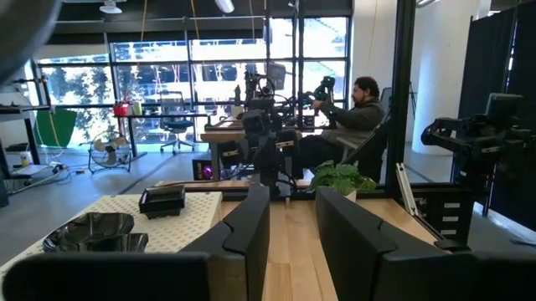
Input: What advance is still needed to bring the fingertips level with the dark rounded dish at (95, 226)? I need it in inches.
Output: 7.5in
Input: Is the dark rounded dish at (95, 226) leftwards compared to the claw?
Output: yep
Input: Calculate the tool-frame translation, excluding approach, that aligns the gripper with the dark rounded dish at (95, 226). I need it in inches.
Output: 9.1in to the left; 5.8in down
